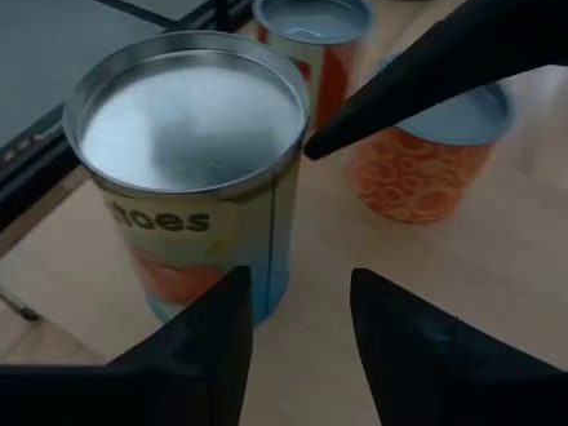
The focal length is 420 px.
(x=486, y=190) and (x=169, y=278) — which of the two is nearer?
(x=169, y=278)

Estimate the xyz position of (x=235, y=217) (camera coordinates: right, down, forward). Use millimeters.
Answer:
(-13, 1, 108)

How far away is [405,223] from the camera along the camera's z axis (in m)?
0.21

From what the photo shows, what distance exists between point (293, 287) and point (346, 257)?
0.03 metres

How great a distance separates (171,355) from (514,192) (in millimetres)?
224

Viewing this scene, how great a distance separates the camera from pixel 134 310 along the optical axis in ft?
0.59

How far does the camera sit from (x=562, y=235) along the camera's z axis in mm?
215

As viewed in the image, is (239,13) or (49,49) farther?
(49,49)

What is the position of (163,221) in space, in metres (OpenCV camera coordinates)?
(-0.030, 0.002, 0.104)

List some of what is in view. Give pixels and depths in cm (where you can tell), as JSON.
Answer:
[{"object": "silver-topped can", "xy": [189, 181], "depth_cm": 9.9}, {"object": "red-sided can", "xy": [310, 27], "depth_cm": 21.7}, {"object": "orange ring-patterned can", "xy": [430, 151]}]

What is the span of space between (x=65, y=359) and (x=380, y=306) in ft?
0.60

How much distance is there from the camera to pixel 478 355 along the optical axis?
0.06 metres

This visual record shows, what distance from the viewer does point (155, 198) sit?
0.10m

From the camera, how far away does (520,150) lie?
31.5 cm

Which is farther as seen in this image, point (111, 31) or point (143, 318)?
point (111, 31)

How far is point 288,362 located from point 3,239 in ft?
0.63

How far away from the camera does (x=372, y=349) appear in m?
0.09

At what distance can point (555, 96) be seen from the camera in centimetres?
35.6
